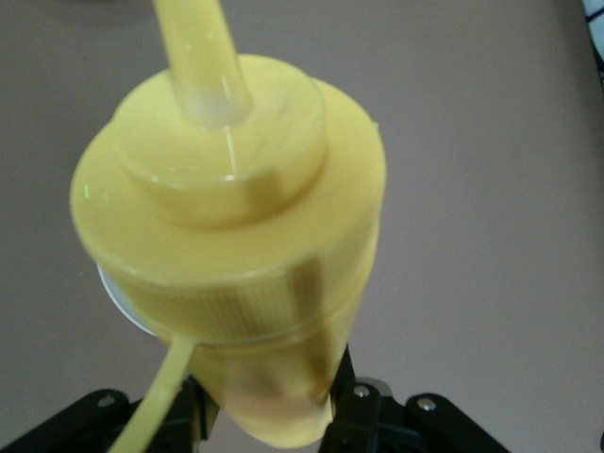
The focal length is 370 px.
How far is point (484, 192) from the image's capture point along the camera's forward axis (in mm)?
414

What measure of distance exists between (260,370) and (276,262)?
1.67 inches

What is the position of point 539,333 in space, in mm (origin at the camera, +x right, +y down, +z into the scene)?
(291, 131, 448)

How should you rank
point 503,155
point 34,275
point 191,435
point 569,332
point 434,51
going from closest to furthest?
1. point 191,435
2. point 34,275
3. point 434,51
4. point 503,155
5. point 569,332

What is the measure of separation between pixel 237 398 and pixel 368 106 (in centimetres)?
33.5

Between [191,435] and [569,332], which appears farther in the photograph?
[569,332]

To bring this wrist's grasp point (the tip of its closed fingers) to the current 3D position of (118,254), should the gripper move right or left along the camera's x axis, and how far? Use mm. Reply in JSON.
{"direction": "left", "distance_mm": 24}

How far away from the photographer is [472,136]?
1.324 feet

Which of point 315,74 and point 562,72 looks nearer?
point 315,74

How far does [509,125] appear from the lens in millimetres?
408

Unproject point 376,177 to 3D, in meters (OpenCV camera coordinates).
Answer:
(0.053, -0.037, 0.271)

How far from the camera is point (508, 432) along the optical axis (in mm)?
460

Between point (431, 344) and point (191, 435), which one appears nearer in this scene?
point (191, 435)

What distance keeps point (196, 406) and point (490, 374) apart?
439 millimetres

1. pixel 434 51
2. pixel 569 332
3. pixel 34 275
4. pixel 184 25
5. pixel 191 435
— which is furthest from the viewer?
pixel 569 332

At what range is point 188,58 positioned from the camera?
0.07m

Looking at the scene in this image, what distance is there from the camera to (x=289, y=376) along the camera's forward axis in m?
0.10

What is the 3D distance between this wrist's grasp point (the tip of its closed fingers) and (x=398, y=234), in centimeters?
27.3

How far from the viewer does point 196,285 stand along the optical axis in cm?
6.8

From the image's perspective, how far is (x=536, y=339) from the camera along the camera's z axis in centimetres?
44.9

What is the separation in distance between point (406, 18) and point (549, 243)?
0.31 meters

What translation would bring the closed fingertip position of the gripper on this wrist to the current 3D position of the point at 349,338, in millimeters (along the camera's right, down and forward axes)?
(62, 65, 249)

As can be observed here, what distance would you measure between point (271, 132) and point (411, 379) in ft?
1.41

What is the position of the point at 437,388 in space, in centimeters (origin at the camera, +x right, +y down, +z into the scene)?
(16.0, 19.4, 43.7)

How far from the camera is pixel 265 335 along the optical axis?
0.267ft

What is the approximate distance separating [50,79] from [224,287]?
0.38m

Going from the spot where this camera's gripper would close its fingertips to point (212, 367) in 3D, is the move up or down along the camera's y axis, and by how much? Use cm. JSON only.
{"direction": "up", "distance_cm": 2.3}
